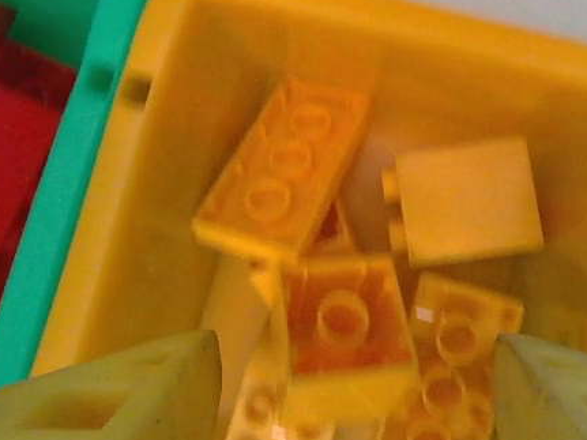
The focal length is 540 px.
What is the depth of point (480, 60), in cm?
11.5
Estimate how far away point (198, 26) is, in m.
0.122
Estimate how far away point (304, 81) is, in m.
0.171
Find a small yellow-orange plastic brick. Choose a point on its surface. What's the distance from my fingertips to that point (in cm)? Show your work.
Where the fingertips would meet: pixel (357, 357), depth ≈ 9.4 cm
Small yellow-orange plastic brick: pixel (263, 210), depth ≈ 14.9 cm
Ahead = object depth - fingertip depth = 14.9 - 9.4 = 5.5 cm
Right of the fingertips ≈ -2.5 cm
Down from the fingertips ≈ -2.1 cm
Distance = sqrt(ahead^2 + right^2 + down^2) = sqrt(5.5^2 + (-2.5)^2 + (-2.1)^2) = 6.4 cm
